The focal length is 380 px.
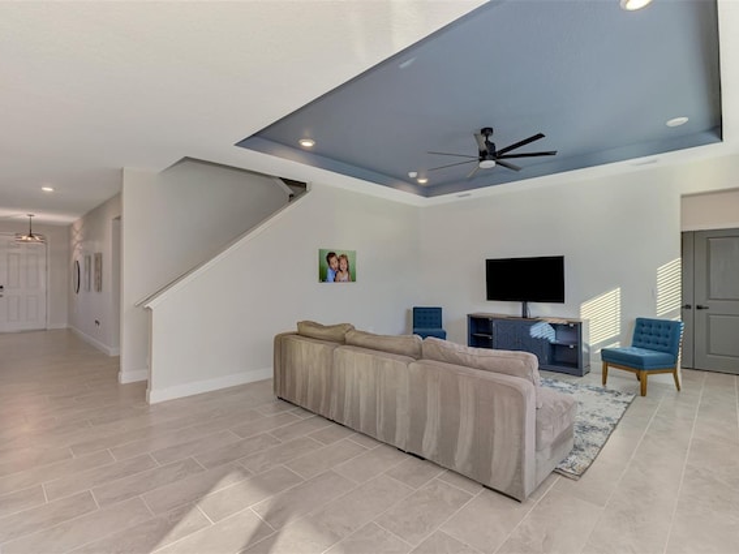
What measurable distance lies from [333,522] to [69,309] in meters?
10.6

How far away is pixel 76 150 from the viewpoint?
4.17 m

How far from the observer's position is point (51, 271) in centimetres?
970

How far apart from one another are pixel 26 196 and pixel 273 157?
505cm

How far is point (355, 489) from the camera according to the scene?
2.44 meters

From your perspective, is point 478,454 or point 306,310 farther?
point 306,310

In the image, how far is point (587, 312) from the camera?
5.50 meters

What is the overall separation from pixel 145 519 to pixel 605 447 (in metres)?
3.25

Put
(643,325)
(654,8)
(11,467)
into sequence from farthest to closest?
(643,325)
(11,467)
(654,8)

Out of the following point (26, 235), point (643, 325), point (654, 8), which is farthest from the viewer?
point (26, 235)

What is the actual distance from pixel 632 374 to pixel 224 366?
5.38 m

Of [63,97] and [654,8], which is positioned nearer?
[654,8]

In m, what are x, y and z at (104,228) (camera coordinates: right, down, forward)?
(-4.85, -0.89, 7.04)

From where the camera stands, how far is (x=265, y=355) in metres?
5.17

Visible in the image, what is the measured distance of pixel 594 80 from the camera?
3105 millimetres

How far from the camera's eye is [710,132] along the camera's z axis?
13.5 ft

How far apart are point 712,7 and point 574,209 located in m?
3.59

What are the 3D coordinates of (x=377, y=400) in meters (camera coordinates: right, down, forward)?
(0.06, 1.01, 3.08)

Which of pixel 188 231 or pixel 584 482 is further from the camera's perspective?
pixel 188 231

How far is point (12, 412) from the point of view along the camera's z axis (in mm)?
3860

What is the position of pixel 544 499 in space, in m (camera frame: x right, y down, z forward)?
(1.06, 1.35, 2.29)

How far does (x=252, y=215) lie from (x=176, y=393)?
310 centimetres

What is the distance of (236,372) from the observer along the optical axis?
4.90 metres
